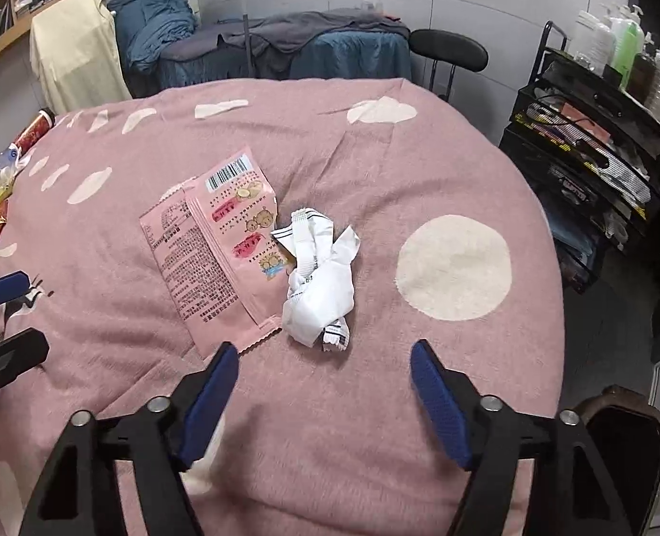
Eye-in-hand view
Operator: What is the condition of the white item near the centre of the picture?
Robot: Crumpled and twisted.
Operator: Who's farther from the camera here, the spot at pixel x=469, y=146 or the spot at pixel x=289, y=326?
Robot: The spot at pixel x=469, y=146, by depth.
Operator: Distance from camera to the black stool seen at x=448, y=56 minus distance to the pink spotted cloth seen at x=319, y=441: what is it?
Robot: The black stool seen at x=448, y=56 sits 0.69 m further back.
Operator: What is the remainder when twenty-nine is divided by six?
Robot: The remainder is five when twenty-nine is divided by six.
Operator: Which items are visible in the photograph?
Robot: Pink packet, crumpled white wrapper, spotted cloth, black stool, black cart, bottles, blue-covered furniture, gripper fingers.
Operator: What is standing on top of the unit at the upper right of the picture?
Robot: Several bottles.
